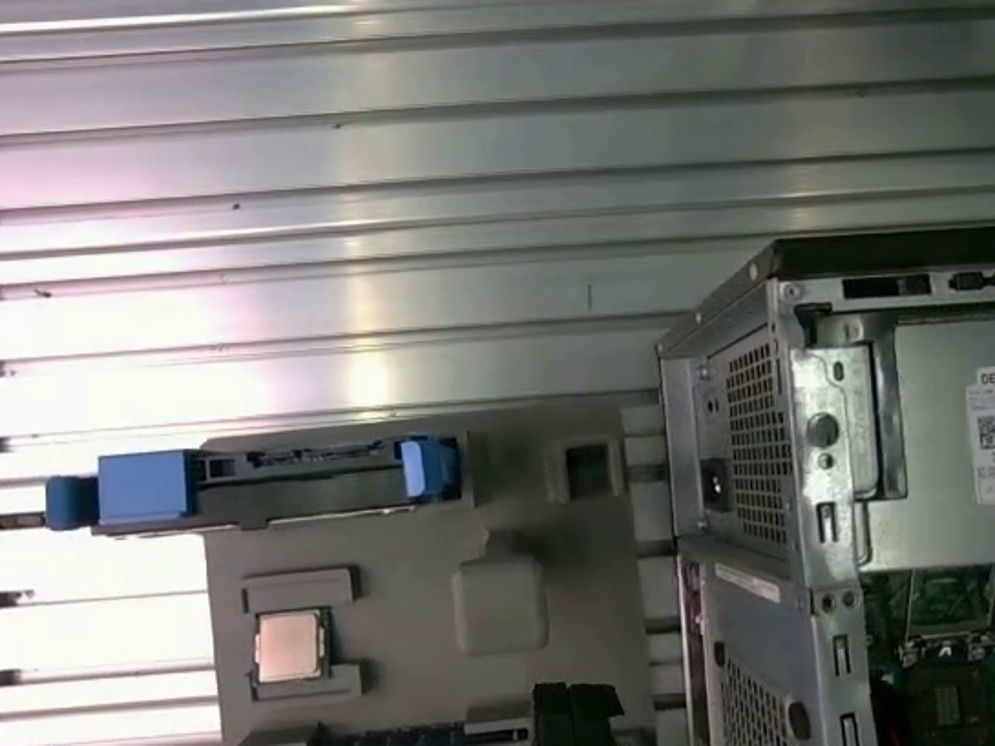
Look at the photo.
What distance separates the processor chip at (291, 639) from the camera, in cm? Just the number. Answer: 35.6
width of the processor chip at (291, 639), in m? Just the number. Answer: 0.033
